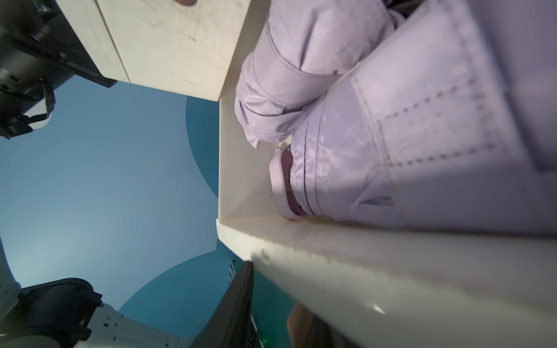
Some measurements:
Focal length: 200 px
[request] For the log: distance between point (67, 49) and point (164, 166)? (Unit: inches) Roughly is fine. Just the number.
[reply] 18
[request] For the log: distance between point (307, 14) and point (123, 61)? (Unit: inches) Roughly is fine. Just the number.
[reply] 6
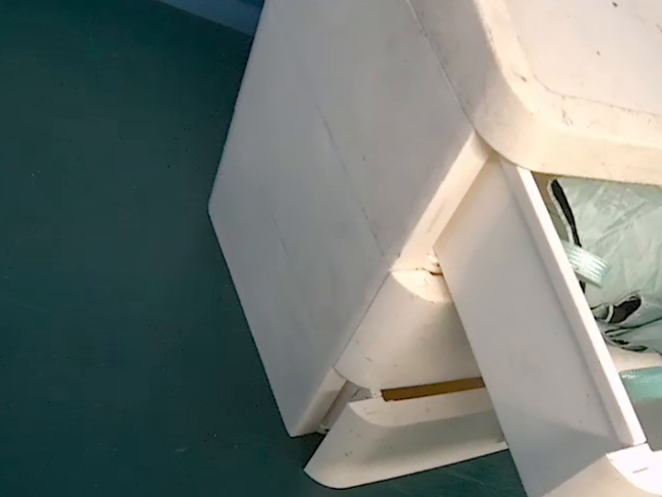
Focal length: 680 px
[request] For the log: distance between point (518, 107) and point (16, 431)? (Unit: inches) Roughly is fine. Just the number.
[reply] 11
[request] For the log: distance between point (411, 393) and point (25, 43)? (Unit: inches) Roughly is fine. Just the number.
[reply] 13
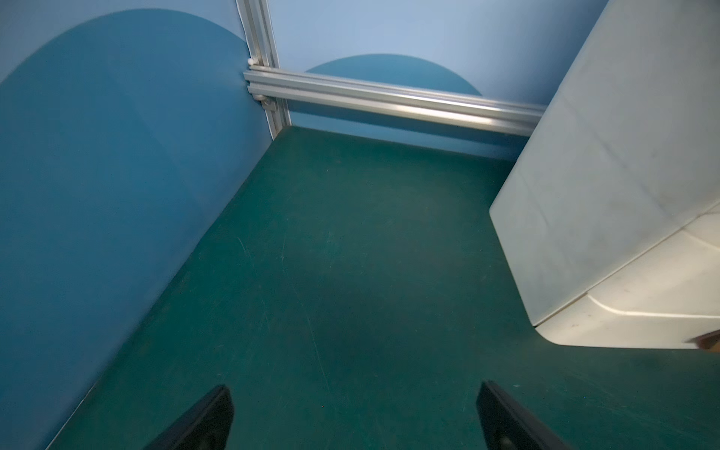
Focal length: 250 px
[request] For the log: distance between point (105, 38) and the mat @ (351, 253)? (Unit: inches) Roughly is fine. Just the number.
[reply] 12
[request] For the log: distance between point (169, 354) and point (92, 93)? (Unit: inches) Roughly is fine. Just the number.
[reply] 10
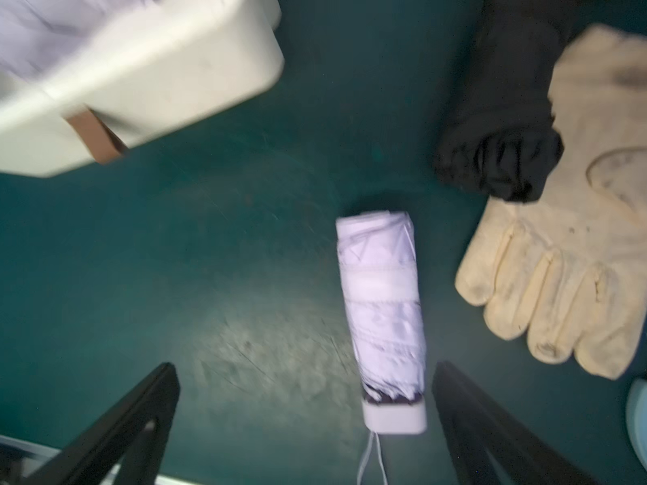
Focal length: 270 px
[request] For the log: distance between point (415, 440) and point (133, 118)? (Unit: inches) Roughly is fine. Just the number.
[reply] 15
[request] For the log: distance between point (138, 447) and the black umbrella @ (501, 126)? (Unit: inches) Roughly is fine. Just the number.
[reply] 11
